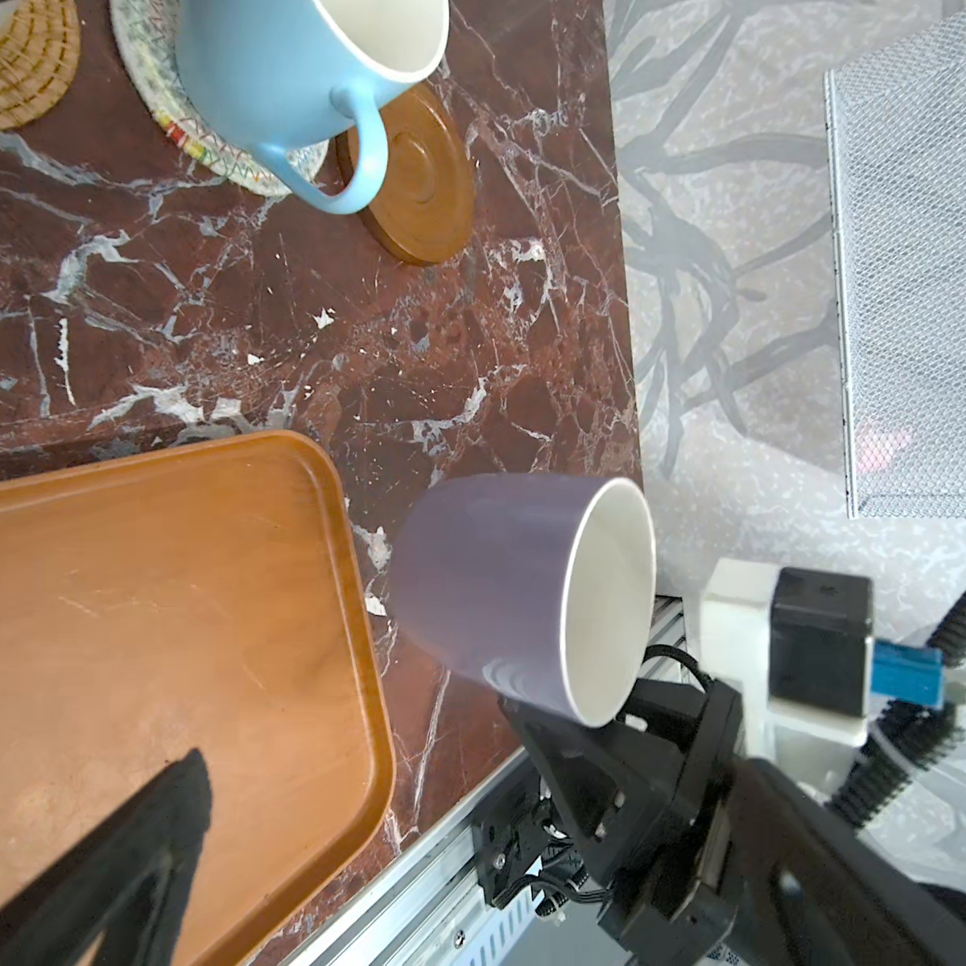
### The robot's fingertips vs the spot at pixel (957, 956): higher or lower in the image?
higher

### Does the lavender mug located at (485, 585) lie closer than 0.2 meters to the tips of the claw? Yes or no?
yes

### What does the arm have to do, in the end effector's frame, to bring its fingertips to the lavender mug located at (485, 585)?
right by 0.008 meters, down by 0.032 meters, forward by 0.098 meters

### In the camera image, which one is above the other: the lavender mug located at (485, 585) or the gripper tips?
the lavender mug located at (485, 585)

